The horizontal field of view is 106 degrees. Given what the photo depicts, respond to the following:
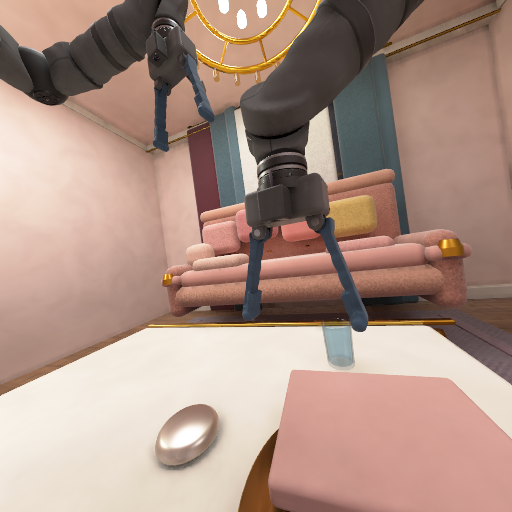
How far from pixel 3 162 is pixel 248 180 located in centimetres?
240.7

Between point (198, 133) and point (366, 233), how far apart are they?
284.2cm

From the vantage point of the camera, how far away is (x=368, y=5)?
17.4cm

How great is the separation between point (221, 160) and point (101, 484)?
308.0 centimetres

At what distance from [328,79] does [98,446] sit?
2.260 feet

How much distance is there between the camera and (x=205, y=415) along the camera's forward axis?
377 millimetres

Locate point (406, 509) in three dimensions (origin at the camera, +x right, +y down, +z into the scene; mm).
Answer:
(131, 220, 165)

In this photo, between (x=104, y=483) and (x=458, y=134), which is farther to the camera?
(x=458, y=134)

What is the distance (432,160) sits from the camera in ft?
7.16

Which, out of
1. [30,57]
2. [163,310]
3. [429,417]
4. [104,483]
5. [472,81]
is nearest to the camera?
[429,417]

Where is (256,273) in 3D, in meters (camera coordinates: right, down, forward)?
(0.001, 0.025, 0.269)

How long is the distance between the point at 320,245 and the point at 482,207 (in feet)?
5.96

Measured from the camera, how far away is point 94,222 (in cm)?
240.4

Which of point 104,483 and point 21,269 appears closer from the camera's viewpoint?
point 104,483

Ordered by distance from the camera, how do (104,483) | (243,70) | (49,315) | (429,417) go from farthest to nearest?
(49,315)
(243,70)
(104,483)
(429,417)

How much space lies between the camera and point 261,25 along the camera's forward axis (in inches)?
71.60

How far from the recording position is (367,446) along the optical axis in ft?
0.72

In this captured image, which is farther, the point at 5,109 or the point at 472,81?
the point at 472,81

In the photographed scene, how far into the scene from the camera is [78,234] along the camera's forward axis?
222.7 centimetres

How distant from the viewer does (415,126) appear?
2221 mm

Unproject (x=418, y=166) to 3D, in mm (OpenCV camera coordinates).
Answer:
(1907, -1050, 2227)

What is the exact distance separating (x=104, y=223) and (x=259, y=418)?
303.4 cm

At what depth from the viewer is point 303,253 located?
6.884 feet
